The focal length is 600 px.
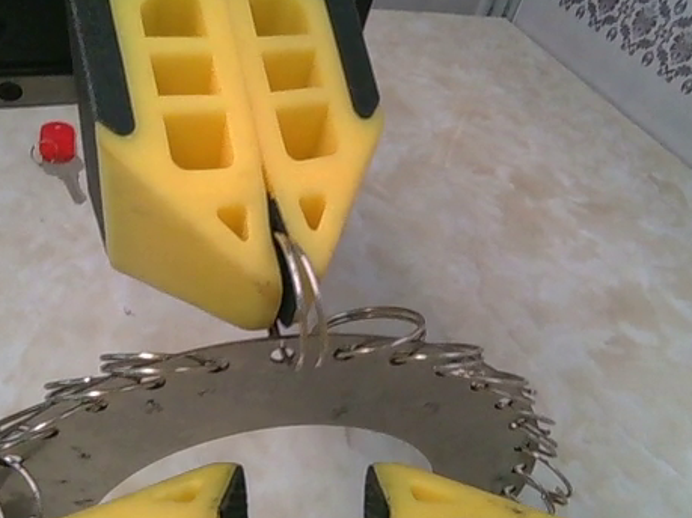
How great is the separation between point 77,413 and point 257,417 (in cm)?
3.3

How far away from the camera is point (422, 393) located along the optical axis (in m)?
0.118

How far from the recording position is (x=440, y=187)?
1.518 ft

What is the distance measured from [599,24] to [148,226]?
29.60 inches

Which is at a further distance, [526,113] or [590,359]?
[526,113]

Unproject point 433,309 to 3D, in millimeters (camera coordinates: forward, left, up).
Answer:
(362, -52, -31)

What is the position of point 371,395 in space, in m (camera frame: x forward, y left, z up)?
(0.115, -0.005, -0.026)

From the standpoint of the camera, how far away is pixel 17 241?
32.2 cm

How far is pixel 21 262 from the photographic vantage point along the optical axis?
0.311m

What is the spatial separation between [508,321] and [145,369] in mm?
301

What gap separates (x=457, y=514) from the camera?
0.073m

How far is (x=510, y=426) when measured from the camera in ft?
0.427

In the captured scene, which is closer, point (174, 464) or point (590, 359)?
point (174, 464)

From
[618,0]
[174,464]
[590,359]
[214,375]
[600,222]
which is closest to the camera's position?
[214,375]

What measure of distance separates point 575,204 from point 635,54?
29.3 centimetres

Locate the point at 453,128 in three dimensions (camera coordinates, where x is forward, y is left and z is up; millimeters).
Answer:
(539, -94, 116)

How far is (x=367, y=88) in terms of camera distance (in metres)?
0.109

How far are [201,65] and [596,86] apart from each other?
0.717m

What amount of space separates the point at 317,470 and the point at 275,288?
0.639 ft

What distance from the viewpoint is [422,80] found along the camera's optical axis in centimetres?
60.0

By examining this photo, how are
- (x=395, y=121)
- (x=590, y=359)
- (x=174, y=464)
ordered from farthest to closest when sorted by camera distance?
(x=395, y=121)
(x=590, y=359)
(x=174, y=464)

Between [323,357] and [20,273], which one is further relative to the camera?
[20,273]

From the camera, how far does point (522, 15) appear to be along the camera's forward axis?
2.705ft
